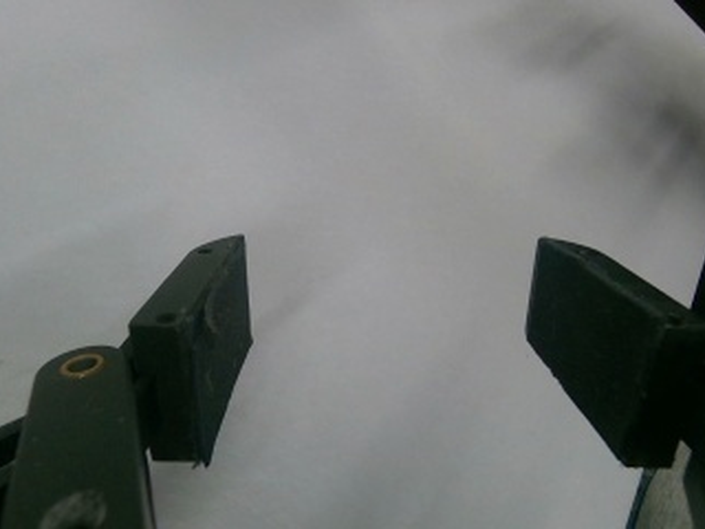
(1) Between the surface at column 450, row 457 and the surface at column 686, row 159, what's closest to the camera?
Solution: The surface at column 450, row 457
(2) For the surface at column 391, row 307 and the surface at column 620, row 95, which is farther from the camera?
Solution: The surface at column 620, row 95
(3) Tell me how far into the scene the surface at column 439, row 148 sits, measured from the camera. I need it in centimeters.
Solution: 22.2 cm
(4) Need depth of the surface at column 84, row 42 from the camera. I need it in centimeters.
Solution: 16.0 cm
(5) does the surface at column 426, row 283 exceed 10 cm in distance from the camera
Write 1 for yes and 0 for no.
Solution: 1
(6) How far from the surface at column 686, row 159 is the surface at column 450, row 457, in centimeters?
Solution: 29.4 cm
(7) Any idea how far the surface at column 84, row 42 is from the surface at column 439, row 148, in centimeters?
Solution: 14.7 cm
